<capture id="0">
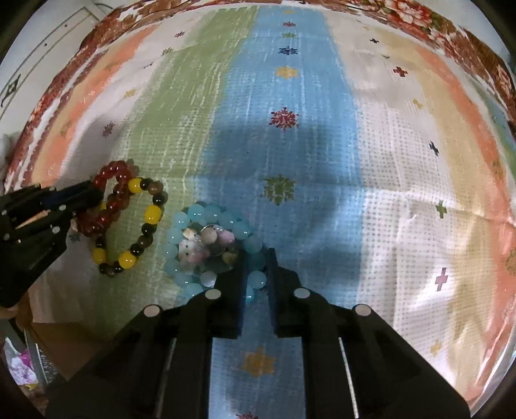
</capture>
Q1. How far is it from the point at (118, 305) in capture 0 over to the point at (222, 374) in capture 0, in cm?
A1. 9.6 centimetres

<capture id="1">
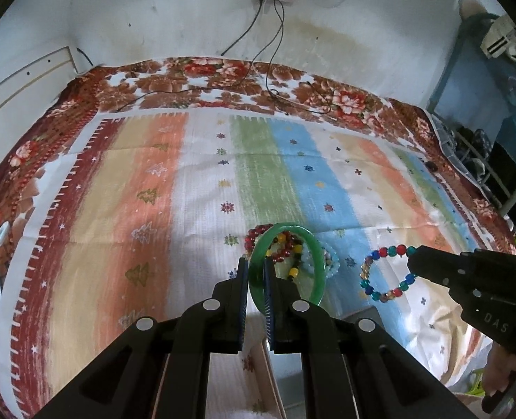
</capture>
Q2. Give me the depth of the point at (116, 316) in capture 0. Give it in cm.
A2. 11.2 centimetres

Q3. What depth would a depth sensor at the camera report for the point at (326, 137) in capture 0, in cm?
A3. 13.5 centimetres

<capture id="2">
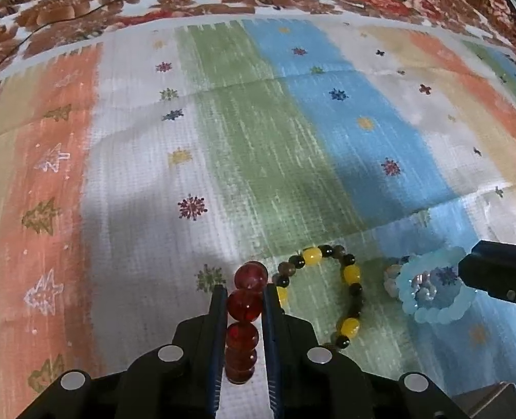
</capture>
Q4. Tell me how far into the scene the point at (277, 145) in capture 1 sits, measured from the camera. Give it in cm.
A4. 51.3 centimetres

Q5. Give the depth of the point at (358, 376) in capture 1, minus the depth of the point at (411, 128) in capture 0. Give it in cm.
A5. -8.3 centimetres

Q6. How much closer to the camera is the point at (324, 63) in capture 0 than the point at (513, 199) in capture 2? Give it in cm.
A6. 12.5 centimetres

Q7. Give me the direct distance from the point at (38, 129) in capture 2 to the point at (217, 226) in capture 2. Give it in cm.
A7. 25.1 centimetres

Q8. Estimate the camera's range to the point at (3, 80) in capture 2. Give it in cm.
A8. 35.9 centimetres

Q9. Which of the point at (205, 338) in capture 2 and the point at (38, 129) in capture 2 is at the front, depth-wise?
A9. the point at (205, 338) in capture 2

